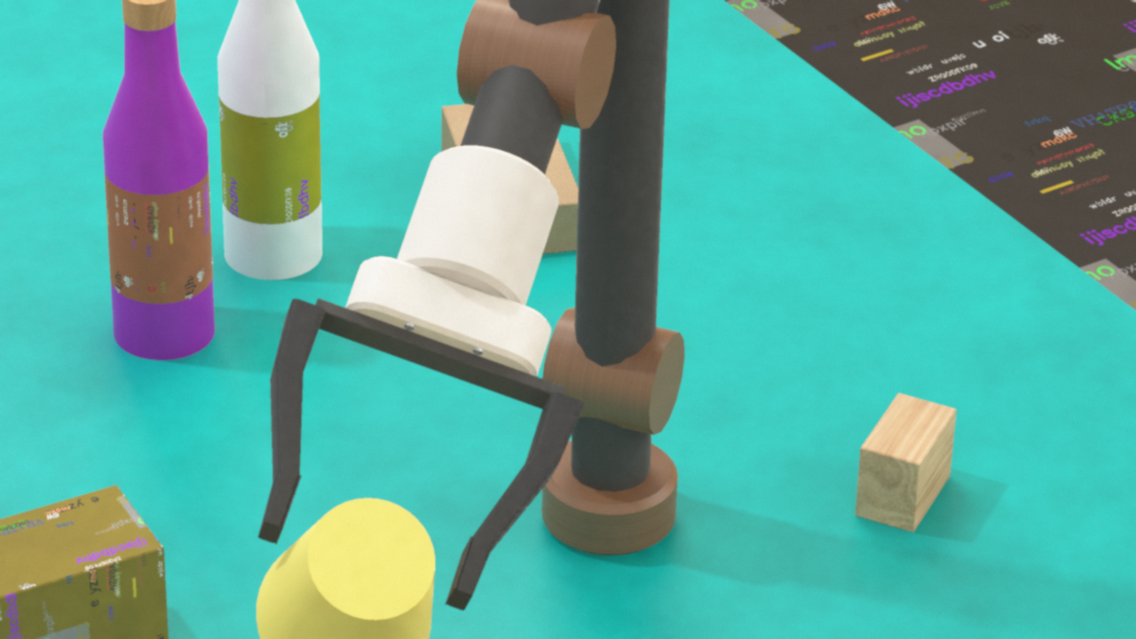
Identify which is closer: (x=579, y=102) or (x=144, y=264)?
(x=579, y=102)

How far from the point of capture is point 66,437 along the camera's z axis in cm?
217.2

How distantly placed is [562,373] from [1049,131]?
1.867 metres

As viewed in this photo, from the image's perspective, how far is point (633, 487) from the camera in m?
2.085

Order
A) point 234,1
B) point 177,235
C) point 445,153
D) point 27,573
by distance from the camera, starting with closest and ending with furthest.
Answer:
point 445,153 < point 27,573 < point 177,235 < point 234,1

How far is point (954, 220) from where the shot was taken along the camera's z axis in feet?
7.815

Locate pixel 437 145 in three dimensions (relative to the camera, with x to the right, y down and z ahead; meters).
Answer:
(-0.083, -0.112, 2.443)

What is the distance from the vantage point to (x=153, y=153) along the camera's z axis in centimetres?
215.9

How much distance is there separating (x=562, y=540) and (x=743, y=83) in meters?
0.518

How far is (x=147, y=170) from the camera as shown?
7.098ft

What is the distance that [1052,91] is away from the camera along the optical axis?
3.897m

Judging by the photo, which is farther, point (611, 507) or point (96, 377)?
point (96, 377)

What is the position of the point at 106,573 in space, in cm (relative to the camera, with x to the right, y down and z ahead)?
(-23.8, 13.1, 196.2)

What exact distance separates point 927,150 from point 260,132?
5.375ft

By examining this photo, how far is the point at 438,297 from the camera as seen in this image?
5.842ft

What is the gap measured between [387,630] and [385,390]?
524 mm

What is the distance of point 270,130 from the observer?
225.0cm

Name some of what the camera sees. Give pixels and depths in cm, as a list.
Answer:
- bottle (157,196): 217.3 cm
